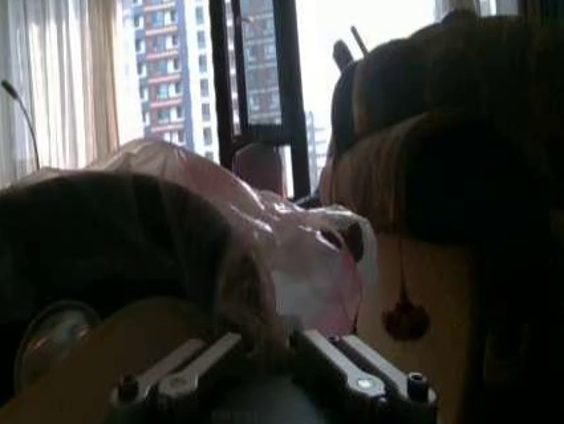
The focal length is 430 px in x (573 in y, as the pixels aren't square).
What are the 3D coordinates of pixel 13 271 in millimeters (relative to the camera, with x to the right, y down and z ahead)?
(-158, 27, 239)

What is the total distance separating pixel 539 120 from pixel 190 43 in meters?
2.779

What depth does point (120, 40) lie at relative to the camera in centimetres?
333.5

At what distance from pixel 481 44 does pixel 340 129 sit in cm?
53.4

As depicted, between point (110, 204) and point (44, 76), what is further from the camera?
point (44, 76)

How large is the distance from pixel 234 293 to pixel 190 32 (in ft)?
11.976

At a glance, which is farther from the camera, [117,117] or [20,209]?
[117,117]

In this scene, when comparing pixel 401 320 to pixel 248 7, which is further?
pixel 248 7

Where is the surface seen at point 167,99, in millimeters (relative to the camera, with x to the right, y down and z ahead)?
(-981, -726, 3582)

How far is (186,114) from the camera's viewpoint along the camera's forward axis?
141.59 inches

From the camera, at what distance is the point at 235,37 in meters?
3.352

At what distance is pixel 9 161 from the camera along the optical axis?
327.0 centimetres

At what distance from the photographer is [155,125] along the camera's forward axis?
342.0cm

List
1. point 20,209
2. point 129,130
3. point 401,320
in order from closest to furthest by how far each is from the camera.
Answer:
1. point 20,209
2. point 401,320
3. point 129,130

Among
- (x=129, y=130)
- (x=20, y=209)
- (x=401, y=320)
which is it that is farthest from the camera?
(x=129, y=130)

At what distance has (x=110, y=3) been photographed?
330.0 cm

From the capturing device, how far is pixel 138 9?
356.0 cm

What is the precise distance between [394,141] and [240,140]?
9.015 feet

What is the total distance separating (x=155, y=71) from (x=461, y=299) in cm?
315.2

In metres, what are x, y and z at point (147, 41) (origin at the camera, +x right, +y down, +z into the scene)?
(-1.158, -1.100, 3.567)

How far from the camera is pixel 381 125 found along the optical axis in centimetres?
151.6

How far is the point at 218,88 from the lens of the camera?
11.864 ft

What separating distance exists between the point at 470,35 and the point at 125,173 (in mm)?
1629
